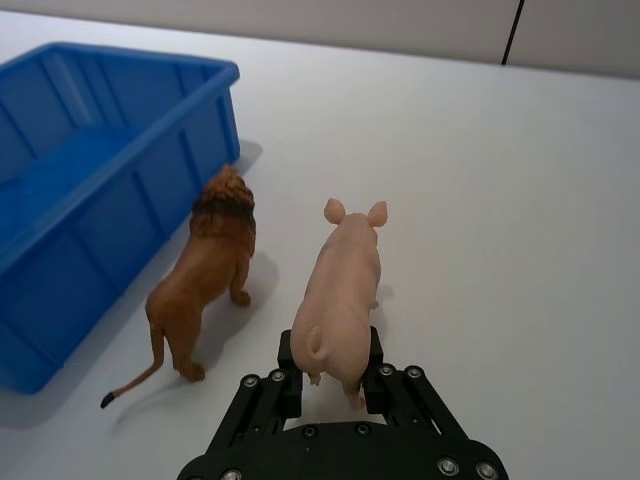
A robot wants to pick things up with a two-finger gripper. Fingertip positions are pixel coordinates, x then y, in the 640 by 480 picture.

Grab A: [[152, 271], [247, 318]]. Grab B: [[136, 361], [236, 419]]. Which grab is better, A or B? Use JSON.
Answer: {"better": "A", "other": "slips"}

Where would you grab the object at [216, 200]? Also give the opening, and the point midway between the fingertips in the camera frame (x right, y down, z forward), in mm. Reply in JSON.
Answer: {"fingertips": [[157, 262], [253, 296]], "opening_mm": 56, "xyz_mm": [-55, 18, 191]}

